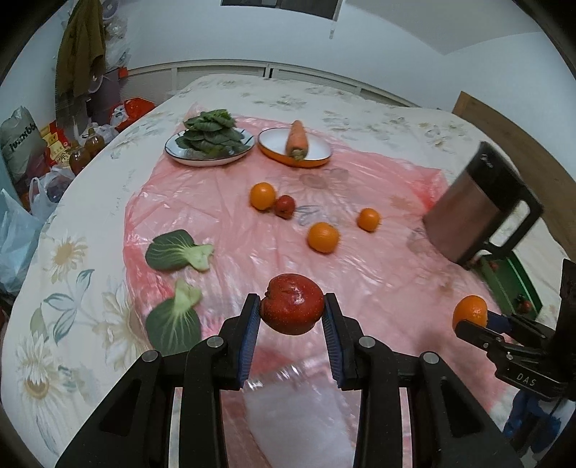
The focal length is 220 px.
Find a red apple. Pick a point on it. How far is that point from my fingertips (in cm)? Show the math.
Where the fingertips would meet: pixel (288, 300), depth: about 13.1 cm
Red apple: pixel (292, 309), depth: about 10.2 cm
Ahead = object depth - fingertip depth = 10.2 - 13.1 = -2.9 cm
Right of the fingertips: about 0.2 cm
Down from the fingertips: about -0.3 cm
Straight-line distance = sqrt(ahead^2 + right^2 + down^2) = sqrt((-2.9)^2 + 0.2^2 + (-0.3)^2) = 2.9 cm
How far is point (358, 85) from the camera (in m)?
1.540
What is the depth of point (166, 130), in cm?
45.6
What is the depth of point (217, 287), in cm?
22.9
